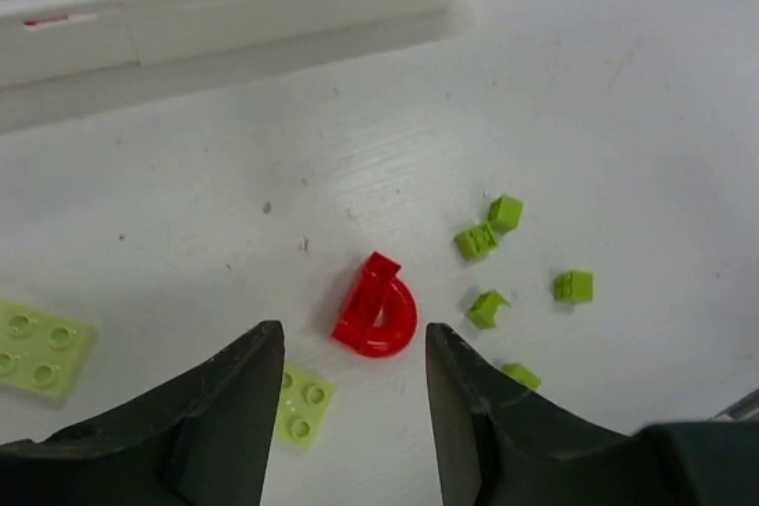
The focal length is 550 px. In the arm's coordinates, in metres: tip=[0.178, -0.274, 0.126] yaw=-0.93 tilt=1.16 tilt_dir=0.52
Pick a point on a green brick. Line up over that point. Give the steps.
Green brick: pixel (20, 346)
Spot straight below the gripper: (304, 369)
Error right in the image ≈ -0.119 m
Error up in the image ≈ 0.005 m
Image right, in the arm's axes = (cos(yaw), sin(yaw)) = (cos(-0.93), sin(-0.93)) = (0.598, -0.802)
Image up, in the arm's axes = (-sin(yaw), cos(yaw)) = (0.802, 0.598)
Move = error right × image right + error up × image up = -0.119 × (0.598, -0.802) + 0.005 × (0.802, 0.598) = (-0.067, 0.098) m
Goal = tip + move = (0.178, -0.274) + (-0.067, 0.098) = (0.111, -0.176) m
Length of the move = √((-0.067)² + 0.098²) = 0.119 m
Lined up before the move (within 0.02 m)? 0.119 ≥ 0.02, so no
